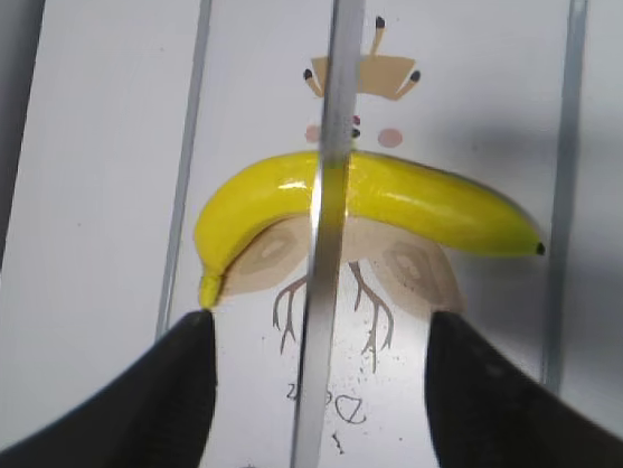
Prompt: If I'm looking through this camera, how far away is the banana at 361,195? (Unit: m) A rough figure will do. Just the number.
Response: 0.27

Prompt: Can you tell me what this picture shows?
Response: A yellow banana lies on a white surface decorated with cartoon-like drawings, with a pale strip running across the view in front of it and two dark, blurry gripper fingers at the bottom.

Prompt: Need depth of the surface at 530,317 from the camera. (Unit: m) A rough figure will do. Just the number.
Response: 0.28

Prompt: Compared to the surface at 148,377, how much farther from the lens is the surface at 139,112? (Unit: m) A rough figure will do. Just the number.
Response: 0.26

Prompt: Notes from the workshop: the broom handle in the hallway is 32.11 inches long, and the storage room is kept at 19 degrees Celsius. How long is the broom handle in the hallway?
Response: 32.11 inches

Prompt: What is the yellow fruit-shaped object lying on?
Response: A white surface with printed drawings

